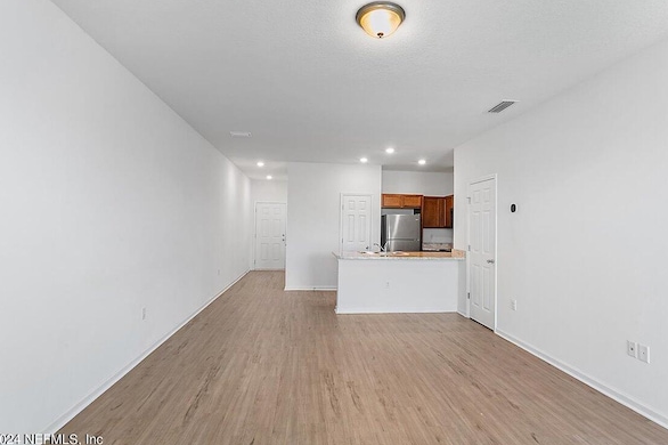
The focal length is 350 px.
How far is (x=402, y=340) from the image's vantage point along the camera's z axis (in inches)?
166

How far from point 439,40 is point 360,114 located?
1.75 m

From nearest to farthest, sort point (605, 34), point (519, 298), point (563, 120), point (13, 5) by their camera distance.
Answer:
1. point (13, 5)
2. point (605, 34)
3. point (563, 120)
4. point (519, 298)

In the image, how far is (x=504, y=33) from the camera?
7.85 feet

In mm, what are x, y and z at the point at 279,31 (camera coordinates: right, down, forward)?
(-372, -1318, 2441)

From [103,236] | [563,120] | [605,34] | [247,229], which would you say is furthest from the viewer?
[247,229]

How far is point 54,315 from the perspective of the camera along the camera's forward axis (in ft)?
7.50

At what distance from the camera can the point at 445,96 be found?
3.57 meters

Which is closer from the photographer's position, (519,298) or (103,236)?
(103,236)

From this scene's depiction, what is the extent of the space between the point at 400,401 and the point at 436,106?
295 centimetres

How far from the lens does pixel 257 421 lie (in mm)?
2471

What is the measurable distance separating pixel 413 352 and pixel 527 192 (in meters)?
2.19

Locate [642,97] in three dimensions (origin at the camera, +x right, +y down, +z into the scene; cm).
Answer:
(235, -95, 263)

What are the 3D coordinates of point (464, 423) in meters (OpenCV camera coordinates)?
(0.90, 1.39, 2.44)

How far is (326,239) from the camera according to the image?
24.2 ft

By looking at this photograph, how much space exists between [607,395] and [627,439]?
0.66m

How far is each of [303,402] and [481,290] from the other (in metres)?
3.23

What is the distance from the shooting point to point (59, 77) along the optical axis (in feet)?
7.54

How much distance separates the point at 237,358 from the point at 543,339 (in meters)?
3.14

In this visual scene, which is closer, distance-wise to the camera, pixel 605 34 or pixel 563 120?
pixel 605 34

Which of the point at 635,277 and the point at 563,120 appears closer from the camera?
the point at 635,277

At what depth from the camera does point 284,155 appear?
21.8 feet

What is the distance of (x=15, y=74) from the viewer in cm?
195
